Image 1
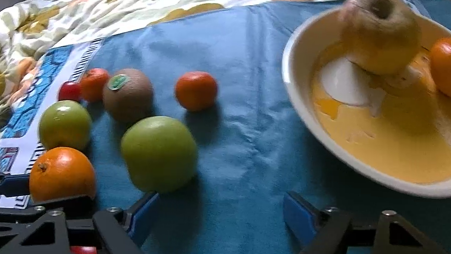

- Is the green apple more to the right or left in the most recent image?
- Left
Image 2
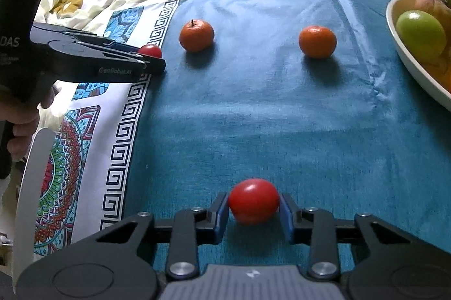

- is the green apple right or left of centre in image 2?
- Right
